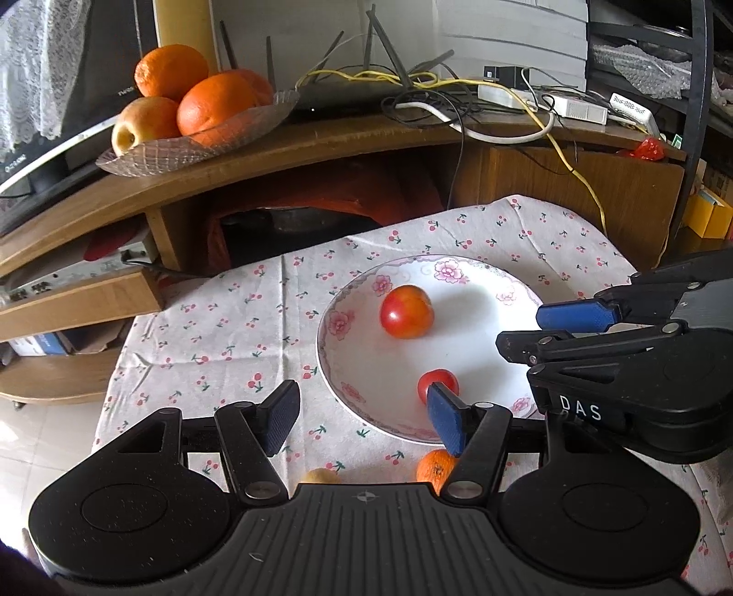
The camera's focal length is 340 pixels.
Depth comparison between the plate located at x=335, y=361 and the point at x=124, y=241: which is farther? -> the point at x=124, y=241
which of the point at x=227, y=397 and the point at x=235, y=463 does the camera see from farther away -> the point at x=227, y=397
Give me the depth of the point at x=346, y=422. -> 23.5 centimetres
